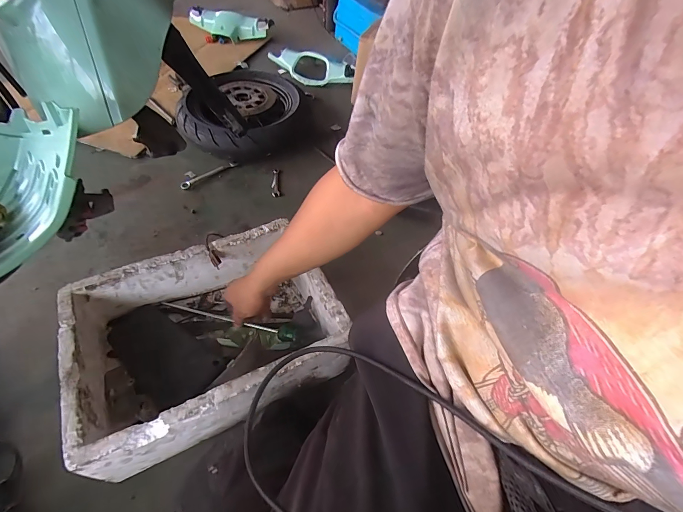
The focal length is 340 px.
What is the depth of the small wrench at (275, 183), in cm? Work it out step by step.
Edges: (275, 168), (276, 197)
Real size across the line of sight ≈ 9.0 cm
Size in pixels = sqrt((276 - 275)^2 + (197 - 168)^2) = 29 px
Depth = focal length * real size / size in pixels = 340 * 9.0 / 29 = 105.5 cm
